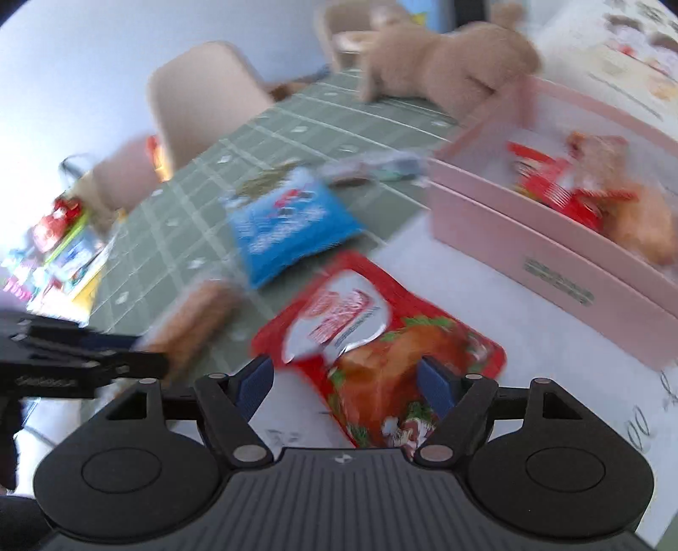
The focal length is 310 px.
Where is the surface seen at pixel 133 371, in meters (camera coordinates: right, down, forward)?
(-0.134, 0.055, 0.164)

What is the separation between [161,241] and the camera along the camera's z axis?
1.058 ft

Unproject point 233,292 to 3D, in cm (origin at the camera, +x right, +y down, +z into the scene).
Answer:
(-8.9, 0.6, 24.5)

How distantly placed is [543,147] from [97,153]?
195.3cm

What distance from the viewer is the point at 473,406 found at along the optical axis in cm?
7.3

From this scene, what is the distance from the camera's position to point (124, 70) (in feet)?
3.588

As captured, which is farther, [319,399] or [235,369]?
[235,369]

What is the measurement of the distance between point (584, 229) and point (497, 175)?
0.460ft

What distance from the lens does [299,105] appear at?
0.428 m

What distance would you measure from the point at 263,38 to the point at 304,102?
1680 millimetres

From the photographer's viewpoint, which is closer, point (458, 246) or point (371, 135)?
point (458, 246)

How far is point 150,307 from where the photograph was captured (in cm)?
26.8

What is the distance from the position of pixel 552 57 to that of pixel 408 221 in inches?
14.07

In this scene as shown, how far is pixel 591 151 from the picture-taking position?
0.182 m

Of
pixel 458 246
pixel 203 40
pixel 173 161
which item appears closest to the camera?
pixel 458 246

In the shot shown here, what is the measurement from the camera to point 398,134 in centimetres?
32.1

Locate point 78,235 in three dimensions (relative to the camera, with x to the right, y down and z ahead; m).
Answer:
(-1.318, -0.246, 1.146)

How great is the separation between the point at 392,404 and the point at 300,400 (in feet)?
0.274

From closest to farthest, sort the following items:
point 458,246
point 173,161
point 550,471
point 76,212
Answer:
point 550,471 → point 458,246 → point 173,161 → point 76,212

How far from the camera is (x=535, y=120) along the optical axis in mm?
261

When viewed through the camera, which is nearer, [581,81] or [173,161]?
[581,81]

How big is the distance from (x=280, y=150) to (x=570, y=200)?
317 mm

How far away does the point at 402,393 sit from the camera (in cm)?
12.4
